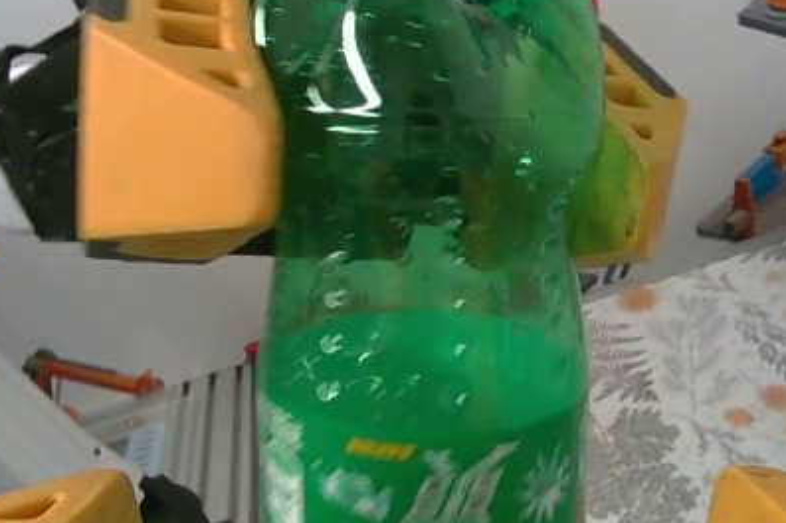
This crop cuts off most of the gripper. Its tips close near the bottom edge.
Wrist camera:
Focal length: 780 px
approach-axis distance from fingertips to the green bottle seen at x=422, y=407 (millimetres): 24
